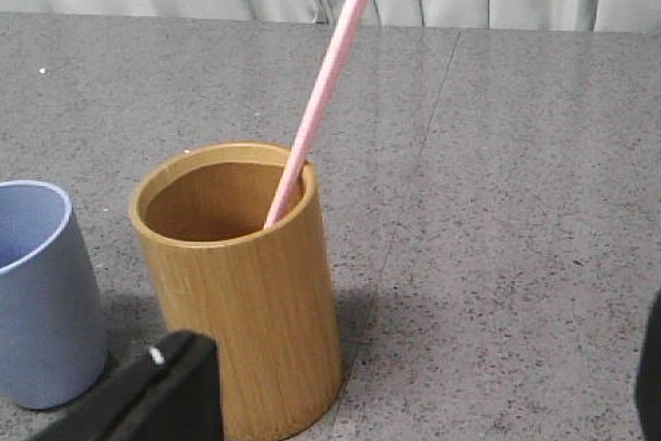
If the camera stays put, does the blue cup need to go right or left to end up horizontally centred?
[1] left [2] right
2
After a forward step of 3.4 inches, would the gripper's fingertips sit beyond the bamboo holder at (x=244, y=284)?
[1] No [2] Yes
1
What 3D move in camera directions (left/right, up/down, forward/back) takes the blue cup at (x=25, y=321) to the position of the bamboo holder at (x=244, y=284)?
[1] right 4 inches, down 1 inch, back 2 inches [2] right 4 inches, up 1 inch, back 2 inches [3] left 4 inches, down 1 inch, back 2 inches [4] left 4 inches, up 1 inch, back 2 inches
2
